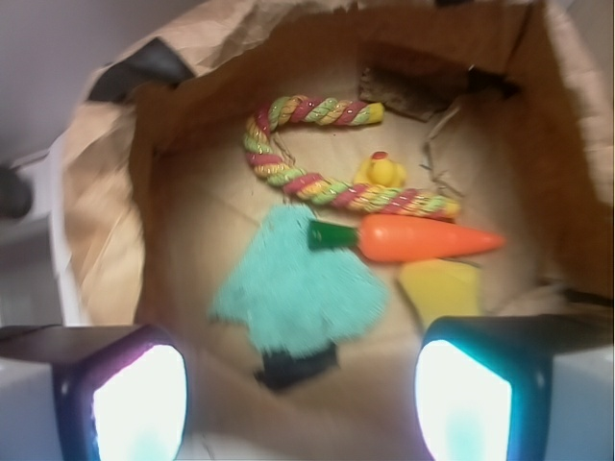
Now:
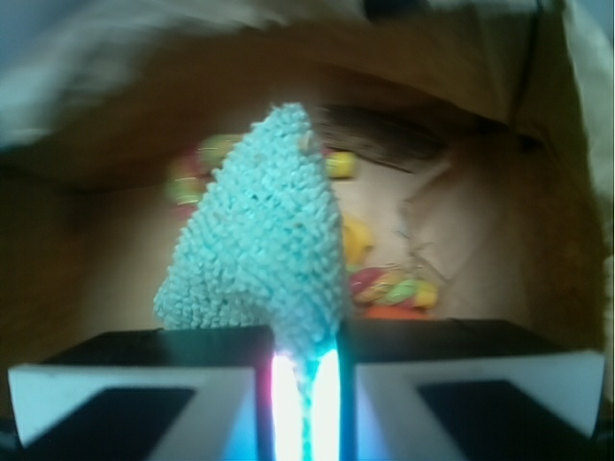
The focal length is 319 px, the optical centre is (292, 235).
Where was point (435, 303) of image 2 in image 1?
[459, 212]
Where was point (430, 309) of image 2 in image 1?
[456, 217]
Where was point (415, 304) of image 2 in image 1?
[446, 214]
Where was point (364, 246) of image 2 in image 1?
[401, 175]
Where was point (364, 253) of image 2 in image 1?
[401, 180]
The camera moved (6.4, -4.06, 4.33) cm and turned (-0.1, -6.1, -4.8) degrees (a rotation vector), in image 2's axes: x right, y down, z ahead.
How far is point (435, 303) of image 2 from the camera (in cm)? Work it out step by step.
In image 1: (459, 212)
Lens distortion: small
Without the rotation = (459, 212) rotated by (0.1, 6.1, 4.8) degrees = (506, 226)
Parallax in y = 226 - 303 = -77 px
Pixels from centre = 226 - 235 = -9 px
Depth = (focal length × move down - pixels from centre × move ahead) / parallax = (319 × (-4.06) - (-9) × 4.33) / (-77) = (-1295.14 - (-38.97)) / (-77) = -1256.17 / (-77) = 16.3 cm
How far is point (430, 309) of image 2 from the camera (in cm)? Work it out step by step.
In image 1: (456, 217)
Lens distortion: small
Without the rotation = (456, 217) rotated by (0.1, 6.1, 4.8) degrees = (503, 231)
Parallax in y = 231 - 309 = -78 px
Pixels from centre = 231 - 235 = -4 px
Depth = (focal length × move down - pixels from centre × move ahead) / parallax = (319 × (-4.06) - (-4) × 4.33) / (-78) = (-1295.14 - (-17.32)) / (-78) = -1277.82 / (-78) = 16.4 cm
